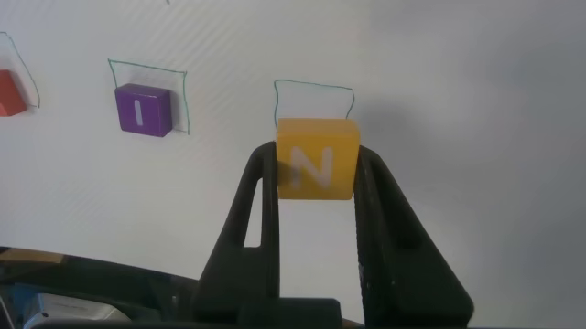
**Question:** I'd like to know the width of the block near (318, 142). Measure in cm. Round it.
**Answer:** Roughly 3 centimetres

